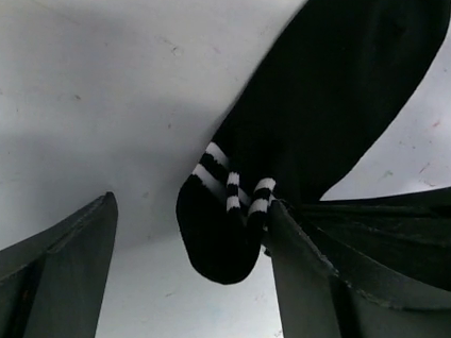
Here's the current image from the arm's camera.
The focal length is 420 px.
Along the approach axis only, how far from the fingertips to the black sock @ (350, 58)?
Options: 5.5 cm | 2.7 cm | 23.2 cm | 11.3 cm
5.5 cm
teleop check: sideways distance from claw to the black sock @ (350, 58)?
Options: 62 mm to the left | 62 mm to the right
62 mm to the right
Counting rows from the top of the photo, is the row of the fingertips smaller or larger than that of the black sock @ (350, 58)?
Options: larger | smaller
larger
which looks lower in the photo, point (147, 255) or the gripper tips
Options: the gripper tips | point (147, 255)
point (147, 255)
